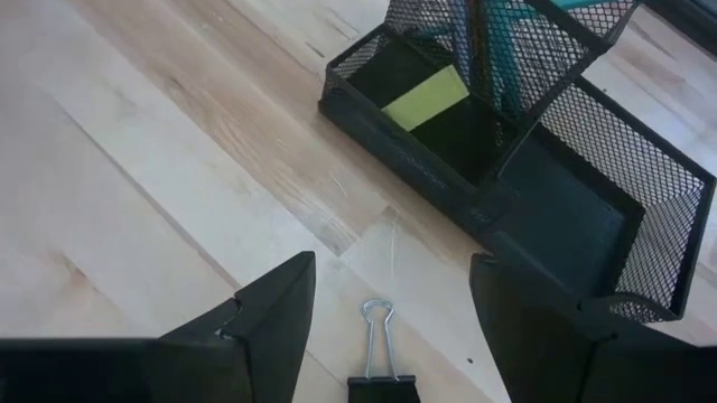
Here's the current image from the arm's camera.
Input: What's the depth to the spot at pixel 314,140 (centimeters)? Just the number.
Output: 21.8
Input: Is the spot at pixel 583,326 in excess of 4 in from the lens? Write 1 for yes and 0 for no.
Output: 0
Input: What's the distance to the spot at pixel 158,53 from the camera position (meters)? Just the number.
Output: 0.217
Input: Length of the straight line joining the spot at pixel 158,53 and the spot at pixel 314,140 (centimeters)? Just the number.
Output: 10.8
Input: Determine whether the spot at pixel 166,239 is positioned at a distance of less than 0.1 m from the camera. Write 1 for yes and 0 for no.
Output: 0
